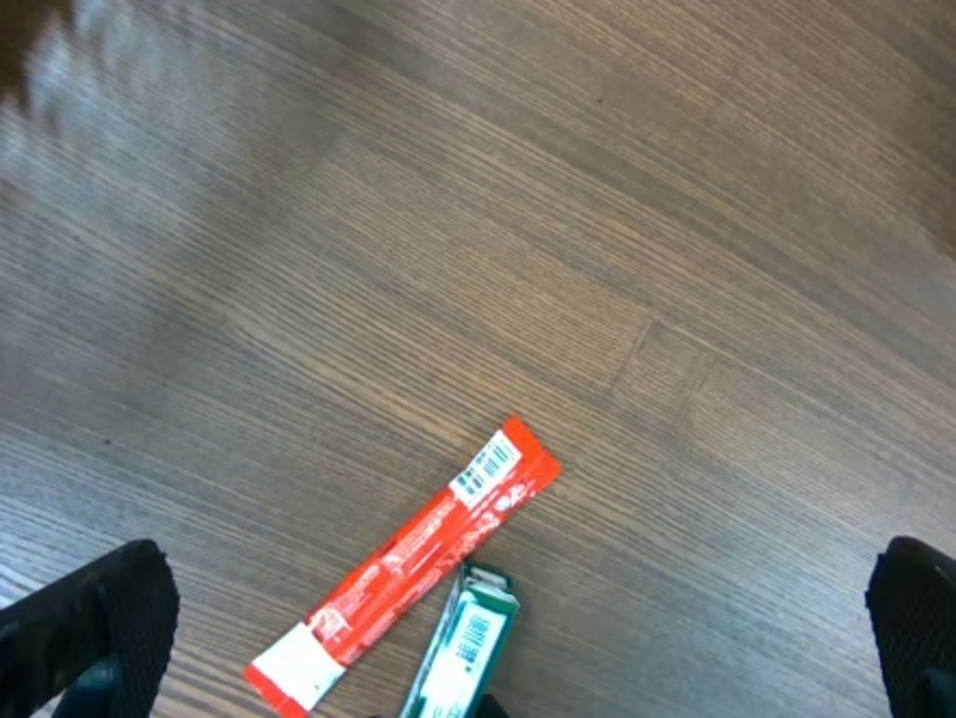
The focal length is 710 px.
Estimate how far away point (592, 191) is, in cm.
32.8
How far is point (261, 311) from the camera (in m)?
0.297
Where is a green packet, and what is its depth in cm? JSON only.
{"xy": [484, 606], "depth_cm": 28.2}
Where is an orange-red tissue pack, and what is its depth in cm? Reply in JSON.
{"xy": [512, 469], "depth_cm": 31.6}
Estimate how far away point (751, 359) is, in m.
0.346
